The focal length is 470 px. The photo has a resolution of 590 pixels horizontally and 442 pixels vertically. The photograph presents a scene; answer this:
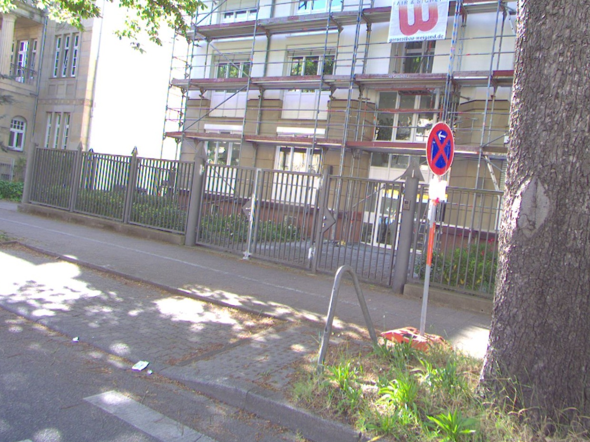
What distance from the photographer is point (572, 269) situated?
9.73ft

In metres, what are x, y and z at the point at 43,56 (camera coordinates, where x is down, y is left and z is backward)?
(-8.67, 13.64, -27.07)

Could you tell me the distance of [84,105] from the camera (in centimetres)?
2469

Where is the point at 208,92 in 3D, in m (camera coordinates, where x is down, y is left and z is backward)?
(-5.09, 3.51, -19.72)

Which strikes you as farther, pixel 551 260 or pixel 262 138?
pixel 262 138

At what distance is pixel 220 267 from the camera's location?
30.3 ft

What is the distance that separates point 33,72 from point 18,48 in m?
3.13

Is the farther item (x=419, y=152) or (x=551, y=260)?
(x=419, y=152)

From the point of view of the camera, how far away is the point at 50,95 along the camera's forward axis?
2648cm

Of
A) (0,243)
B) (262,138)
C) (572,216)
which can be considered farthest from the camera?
(262,138)

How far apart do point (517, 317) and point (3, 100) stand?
85.3ft

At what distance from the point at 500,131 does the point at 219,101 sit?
1170cm

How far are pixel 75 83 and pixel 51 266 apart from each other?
19.7 meters

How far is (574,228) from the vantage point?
2.98 meters

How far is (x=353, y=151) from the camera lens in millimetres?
15028

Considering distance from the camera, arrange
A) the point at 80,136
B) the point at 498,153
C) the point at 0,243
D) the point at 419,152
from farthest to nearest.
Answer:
the point at 80,136 > the point at 419,152 > the point at 498,153 > the point at 0,243

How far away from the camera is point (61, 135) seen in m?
25.8

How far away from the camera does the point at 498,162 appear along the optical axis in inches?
508

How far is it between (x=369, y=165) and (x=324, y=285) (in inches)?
316

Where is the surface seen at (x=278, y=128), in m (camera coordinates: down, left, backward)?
(-3.34, 0.55, -17.50)

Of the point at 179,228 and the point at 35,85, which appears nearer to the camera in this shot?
the point at 179,228

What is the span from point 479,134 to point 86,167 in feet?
37.5

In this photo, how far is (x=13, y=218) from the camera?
551 inches
